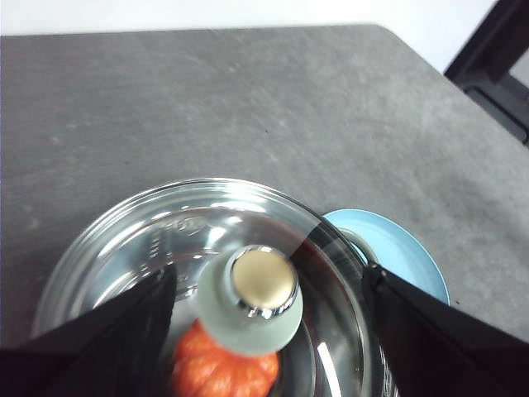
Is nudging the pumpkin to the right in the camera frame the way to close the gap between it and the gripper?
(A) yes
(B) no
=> A
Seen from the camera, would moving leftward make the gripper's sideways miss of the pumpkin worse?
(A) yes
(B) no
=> B
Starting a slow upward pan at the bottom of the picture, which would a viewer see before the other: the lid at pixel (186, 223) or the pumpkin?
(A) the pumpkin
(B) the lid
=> A
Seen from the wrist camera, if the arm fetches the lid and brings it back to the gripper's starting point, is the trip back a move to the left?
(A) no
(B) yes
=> A
